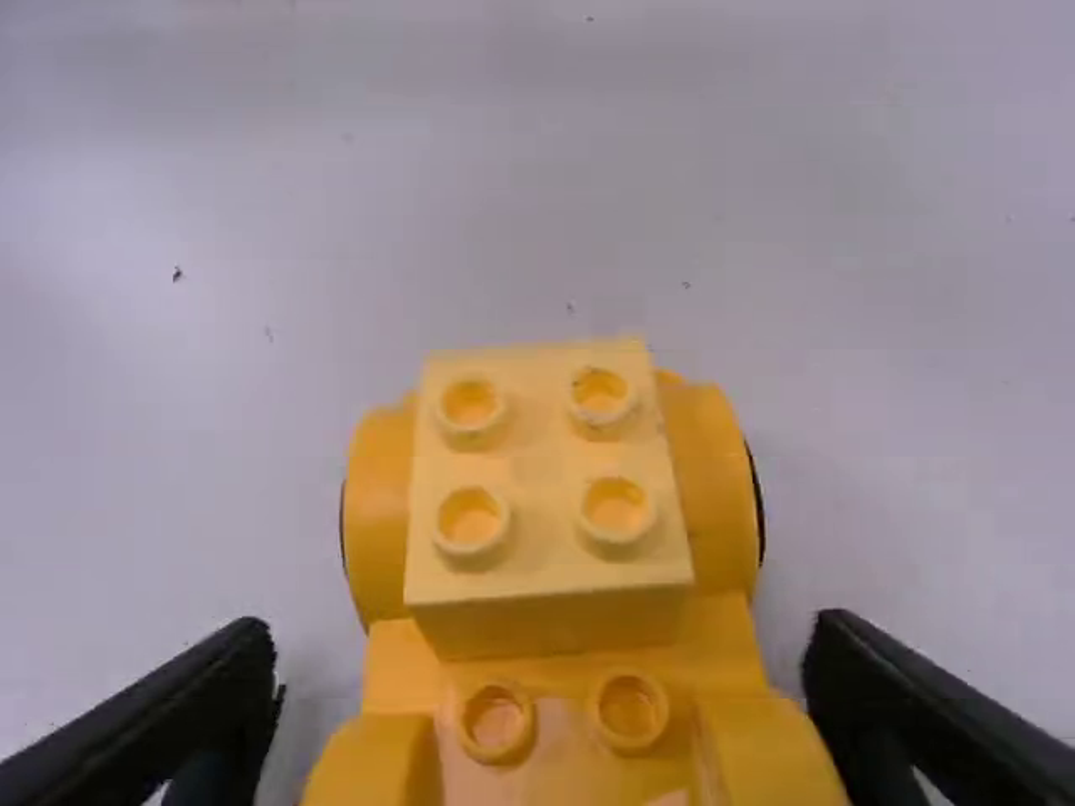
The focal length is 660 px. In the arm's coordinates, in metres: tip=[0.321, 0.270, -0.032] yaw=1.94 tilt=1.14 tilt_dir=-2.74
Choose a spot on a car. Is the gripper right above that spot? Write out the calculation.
Car: pixel (563, 739)
Going straight down, the gripper lands at: (544, 652)
Error right in the picture ≈ 0.003 m
Error up in the picture ≈ -0.014 m
Picture right, in the arm's axes = (cos(yaw), sin(yaw)) = (cos(1.94), sin(1.94)) = (-0.361, 0.933)
Picture up, in the arm's axes = (-sin(yaw), cos(yaw)) = (-0.933, -0.361)
Move = error right * picture right + error up * picture up = 0.003 * (-0.361, 0.933) + (-0.014) * (-0.933, -0.361) = (0.012, 0.008) m
Goal = tip + move = (0.321, 0.270) + (0.012, 0.008) = (0.333, 0.278) m
Length of the move = sqrt(0.012^2 + 0.008^2) = 0.014 m
Lined up (within 0.02 m)? 0.014 < 0.02, so yes
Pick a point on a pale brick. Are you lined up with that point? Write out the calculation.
Pale brick: pixel (550, 479)
Going straight down, the gripper lands at: (544, 652)
Error right in the picture ≈ 0.003 m
Error up in the picture ≈ 0.011 m
Picture right, in the arm's axes = (cos(yaw), sin(yaw)) = (cos(1.94), sin(1.94)) = (-0.361, 0.933)
Picture up, in the arm's axes = (-sin(yaw), cos(yaw)) = (-0.933, -0.361)
Move = error right * picture right + error up * picture up = 0.003 * (-0.361, 0.933) + 0.011 * (-0.933, -0.361) = (-0.011, -0.001) m
Goal = tip + move = (0.321, 0.270) + (-0.011, -0.001) = (0.310, 0.269) m
Length of the move = sqrt((-0.011)^2 + (-0.001)^2) = 0.011 m
Lined up (within 0.02 m)? 0.011 < 0.02, so yes
